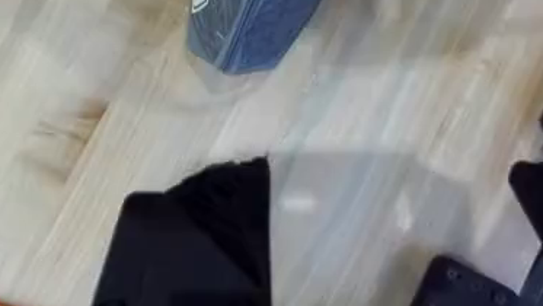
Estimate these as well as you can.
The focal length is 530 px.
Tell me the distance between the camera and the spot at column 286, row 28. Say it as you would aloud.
forty centimetres

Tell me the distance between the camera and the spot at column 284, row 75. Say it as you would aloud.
forty-three centimetres

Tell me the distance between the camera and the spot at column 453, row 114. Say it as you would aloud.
forty-three centimetres

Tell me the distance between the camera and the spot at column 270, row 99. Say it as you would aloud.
forty-three centimetres

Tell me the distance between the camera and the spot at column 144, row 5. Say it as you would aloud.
forty-four centimetres

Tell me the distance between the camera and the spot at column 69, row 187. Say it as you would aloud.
forty-three centimetres

